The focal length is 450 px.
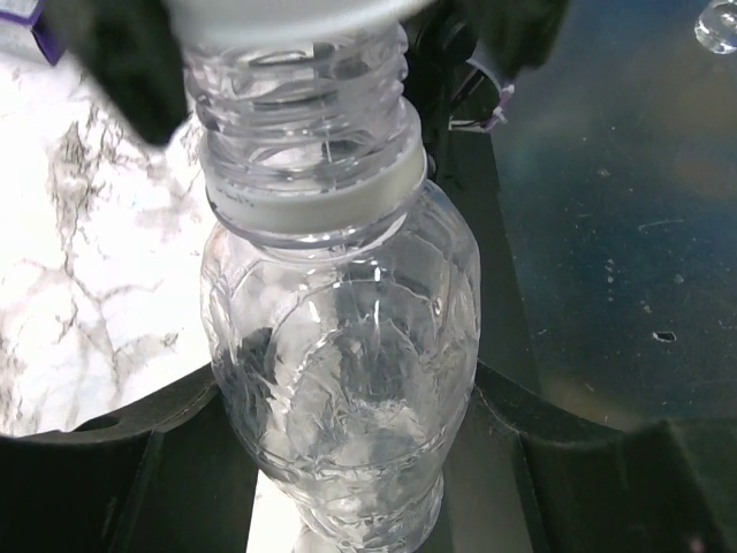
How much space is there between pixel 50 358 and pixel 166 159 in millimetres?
176

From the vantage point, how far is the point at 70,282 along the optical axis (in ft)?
1.068

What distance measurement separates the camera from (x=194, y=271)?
34.6 cm

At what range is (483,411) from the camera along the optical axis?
8.4 cm

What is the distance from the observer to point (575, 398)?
37.1 cm

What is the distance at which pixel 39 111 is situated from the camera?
366 millimetres

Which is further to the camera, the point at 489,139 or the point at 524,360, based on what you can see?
the point at 489,139

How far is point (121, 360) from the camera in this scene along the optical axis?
0.315 m

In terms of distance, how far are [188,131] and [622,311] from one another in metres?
0.418

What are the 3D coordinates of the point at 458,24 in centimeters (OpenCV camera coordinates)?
(6.2, -18.3, 31.9)

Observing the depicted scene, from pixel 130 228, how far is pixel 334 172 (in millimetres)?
334

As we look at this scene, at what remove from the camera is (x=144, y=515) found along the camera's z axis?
6.4 centimetres

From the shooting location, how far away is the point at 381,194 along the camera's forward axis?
0.073 meters

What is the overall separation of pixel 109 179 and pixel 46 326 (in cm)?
12.4

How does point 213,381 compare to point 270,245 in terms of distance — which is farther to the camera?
point 213,381

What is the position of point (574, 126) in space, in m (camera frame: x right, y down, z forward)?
(0.217, -0.167, 0.479)

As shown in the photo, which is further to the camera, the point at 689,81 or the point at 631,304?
the point at 689,81
